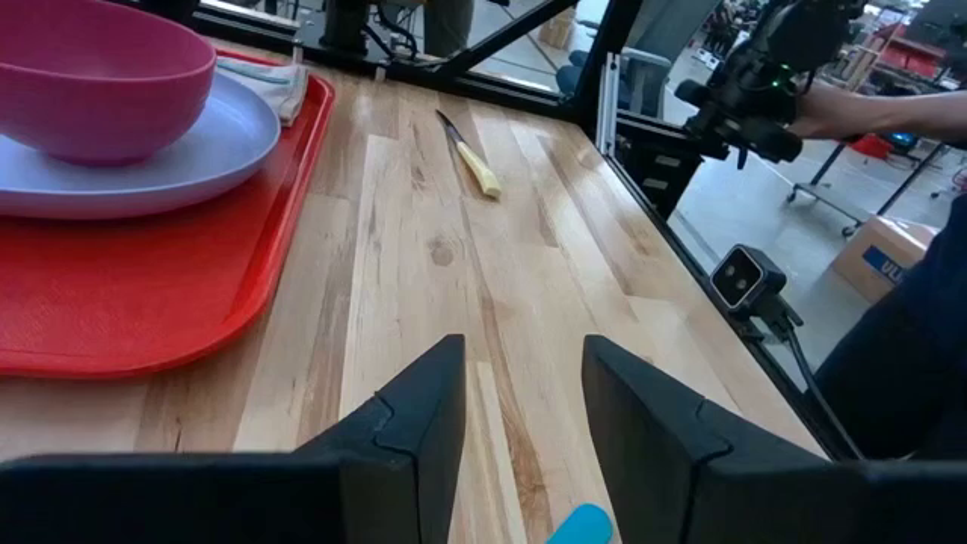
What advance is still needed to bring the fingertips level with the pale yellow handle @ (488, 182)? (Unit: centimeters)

approx. 39.3cm

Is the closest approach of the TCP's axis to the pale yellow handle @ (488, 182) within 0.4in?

no

